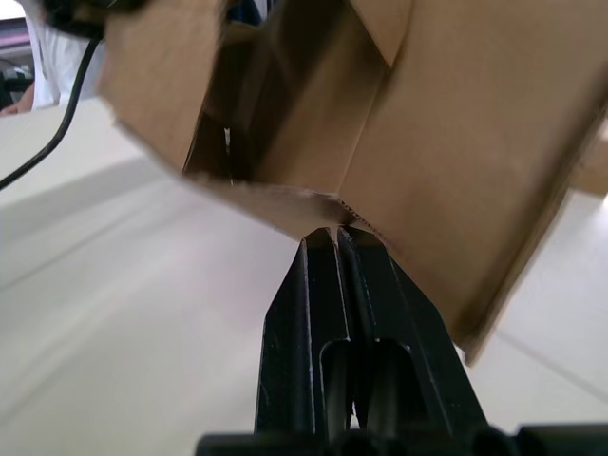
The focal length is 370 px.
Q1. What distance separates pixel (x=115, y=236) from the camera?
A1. 33 cm

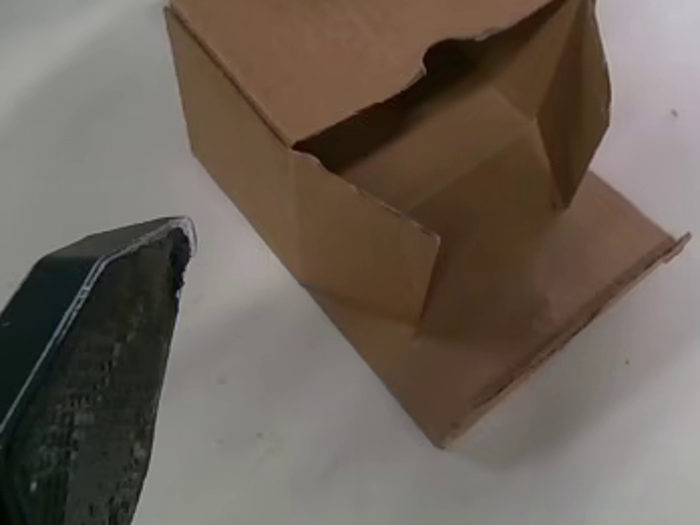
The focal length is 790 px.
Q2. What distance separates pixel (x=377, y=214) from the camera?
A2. 18 cm

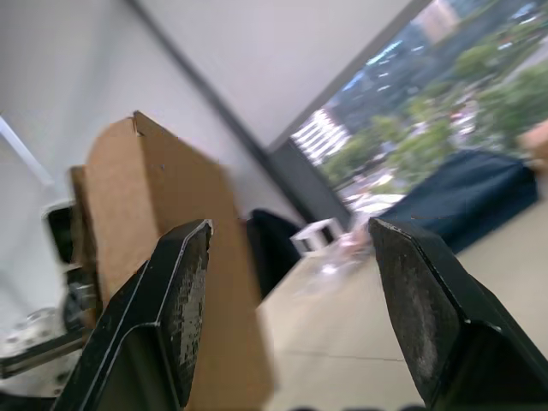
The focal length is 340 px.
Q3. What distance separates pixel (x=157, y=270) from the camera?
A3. 7 cm

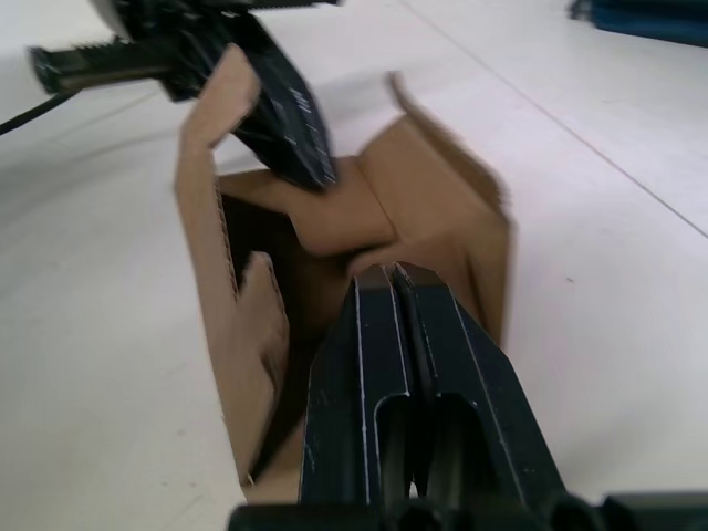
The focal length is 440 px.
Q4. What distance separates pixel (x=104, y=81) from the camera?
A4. 16 cm

